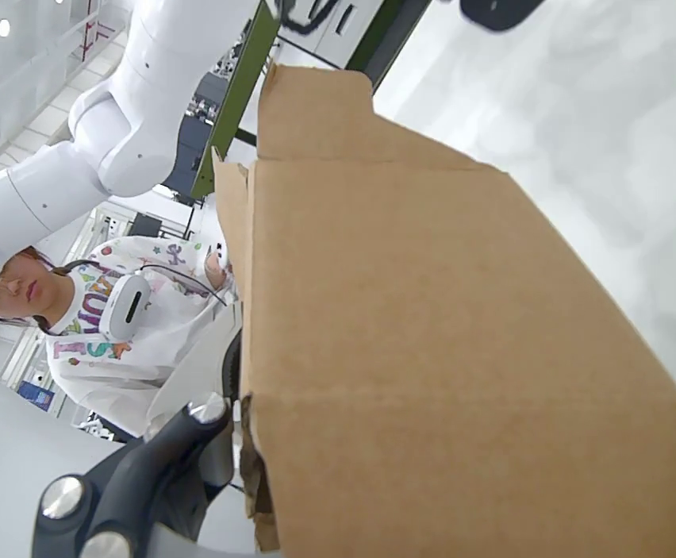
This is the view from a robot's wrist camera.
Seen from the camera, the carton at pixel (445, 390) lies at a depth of 68mm.
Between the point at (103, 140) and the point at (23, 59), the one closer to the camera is the point at (103, 140).
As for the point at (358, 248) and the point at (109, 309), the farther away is the point at (109, 309).
